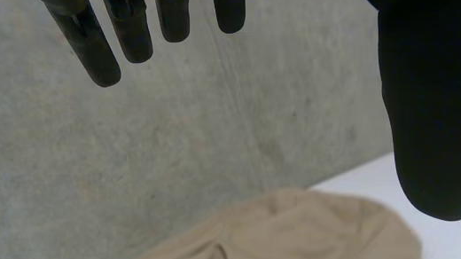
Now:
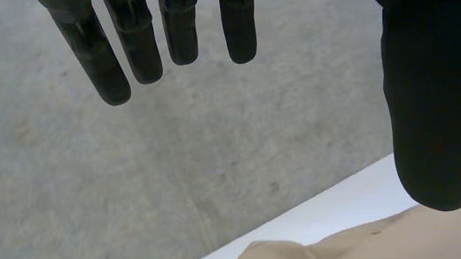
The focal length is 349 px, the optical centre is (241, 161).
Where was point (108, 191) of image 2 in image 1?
[159, 119]
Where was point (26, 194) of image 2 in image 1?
[64, 113]
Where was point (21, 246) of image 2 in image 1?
[58, 173]
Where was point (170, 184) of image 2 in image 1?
[231, 118]
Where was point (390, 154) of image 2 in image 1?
out of view
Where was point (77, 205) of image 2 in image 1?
[122, 132]
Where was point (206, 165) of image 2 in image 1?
[275, 99]
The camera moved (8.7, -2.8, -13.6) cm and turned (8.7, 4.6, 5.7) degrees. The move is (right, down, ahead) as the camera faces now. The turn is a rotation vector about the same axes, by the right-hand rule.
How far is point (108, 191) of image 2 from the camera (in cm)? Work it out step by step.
In image 1: (159, 119)
Lens distortion: small
With the camera's turn undone = (159, 119) rotated by (-8.7, -4.6, -5.7) degrees = (128, 182)
Shift in x = 128 - 108 = 20 px
Pixels from centre = 128 - 241 = -113 px
Depth = (focal length × move right - pixels from centre × move ahead) / shift = (349 × 8.7 - (-113) × (-13.6)) / 20 = (3036.3 - 1536.8) / 20 = 1499.5 / 20 = 75.0 cm
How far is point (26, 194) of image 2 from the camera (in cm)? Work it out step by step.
In image 1: (64, 113)
Lens distortion: small
With the camera's turn undone = (64, 113) rotated by (-8.7, -4.6, -5.7) degrees = (27, 185)
Shift in y = 185 - 194 = -9 px, too small to triangulate
Depth ≈ 69.1 cm
